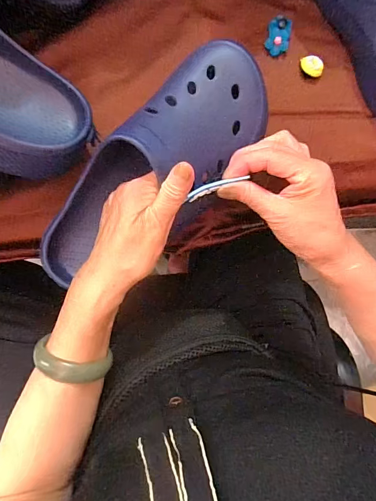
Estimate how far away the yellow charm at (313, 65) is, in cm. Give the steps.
Endpoints: (299, 66), (324, 66)
Actual size ≈ 2.6 cm
Apparent size = 324 - 299 = 25 px
Focal length ≈ 350 px
Depth = focal length · actual size / apparent size = 350 · 2.6 / 25 = 36.4 cm
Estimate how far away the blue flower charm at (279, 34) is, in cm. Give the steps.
Endpoints: (282, 16), (273, 58)
Actual size ≈ 4.6 cm
Apparent size = √((282 - 273)² + (58 - 16)²) = 43 px
Depth = focal length · actual size / apparent size = 350 · 4.6 / 43 = 37.4 cm
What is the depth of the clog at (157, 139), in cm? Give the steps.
Endpoints: (233, 41), (66, 289)
Actual size ≈ 26.7 cm
Apparent size = √((233 - 66)² + (289 - 41)²) = 299 px
Depth = focal length · actual size / apparent size = 350 · 26.7 / 299 = 31.3 cm
